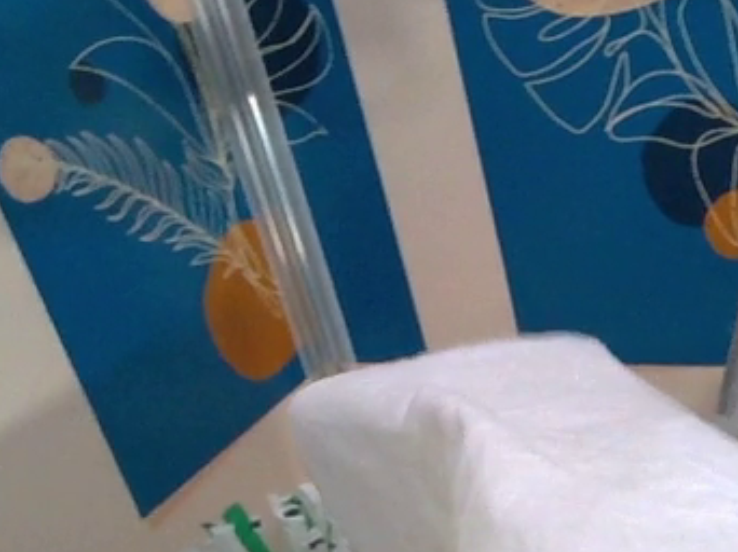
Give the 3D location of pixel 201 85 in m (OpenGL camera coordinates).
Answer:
(-0.157, 0.182, -0.852)

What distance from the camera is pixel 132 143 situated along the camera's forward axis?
78.2 centimetres

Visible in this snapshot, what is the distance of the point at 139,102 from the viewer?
0.79m

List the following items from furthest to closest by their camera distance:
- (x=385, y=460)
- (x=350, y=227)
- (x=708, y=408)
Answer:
(x=350, y=227) > (x=708, y=408) > (x=385, y=460)

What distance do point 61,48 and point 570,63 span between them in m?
0.41

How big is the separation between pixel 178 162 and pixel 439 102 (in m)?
0.25

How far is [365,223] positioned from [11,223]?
0.33 m

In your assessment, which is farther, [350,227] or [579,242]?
[350,227]

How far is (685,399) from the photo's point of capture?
0.76 meters

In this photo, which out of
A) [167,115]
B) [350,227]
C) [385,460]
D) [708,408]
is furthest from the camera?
[350,227]

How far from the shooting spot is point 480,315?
0.85m

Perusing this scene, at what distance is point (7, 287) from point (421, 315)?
1.263 ft

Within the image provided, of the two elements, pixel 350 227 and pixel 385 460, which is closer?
pixel 385 460

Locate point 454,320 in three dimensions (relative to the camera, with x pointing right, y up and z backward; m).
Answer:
(0.088, -0.046, -0.866)

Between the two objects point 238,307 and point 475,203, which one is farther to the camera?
point 238,307

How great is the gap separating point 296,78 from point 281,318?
25.0 centimetres

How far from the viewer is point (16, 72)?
699 mm

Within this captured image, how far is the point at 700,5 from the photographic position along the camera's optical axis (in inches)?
24.64

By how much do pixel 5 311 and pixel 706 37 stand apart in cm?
57.2

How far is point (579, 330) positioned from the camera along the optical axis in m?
0.79

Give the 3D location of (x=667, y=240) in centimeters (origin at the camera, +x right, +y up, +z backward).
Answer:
(25.8, 3.1, -70.8)

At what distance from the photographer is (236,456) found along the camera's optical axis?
0.86 metres

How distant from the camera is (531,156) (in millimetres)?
750
